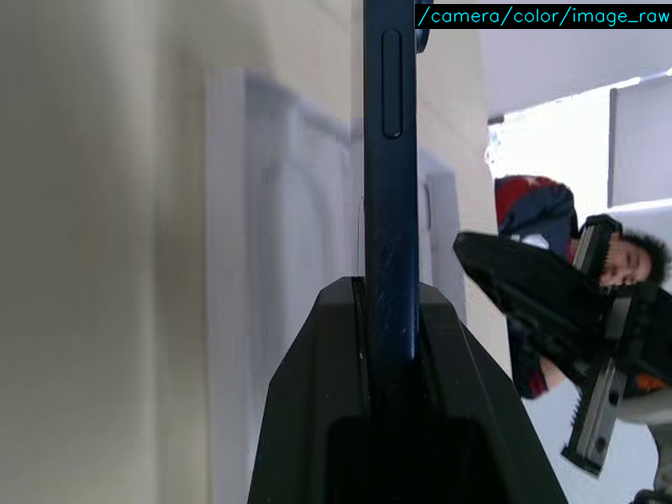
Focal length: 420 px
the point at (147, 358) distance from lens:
12.9 centimeters.
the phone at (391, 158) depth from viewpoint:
7.1 centimeters.
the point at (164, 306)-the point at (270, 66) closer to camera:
The point at (164, 306).
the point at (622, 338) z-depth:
16.9 centimeters.
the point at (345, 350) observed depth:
6.6 centimeters.
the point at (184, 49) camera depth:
15.0 centimeters.
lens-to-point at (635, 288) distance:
18.2 centimeters.
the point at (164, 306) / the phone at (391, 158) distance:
9.8 centimeters.
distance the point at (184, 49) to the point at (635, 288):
21.2 centimeters.
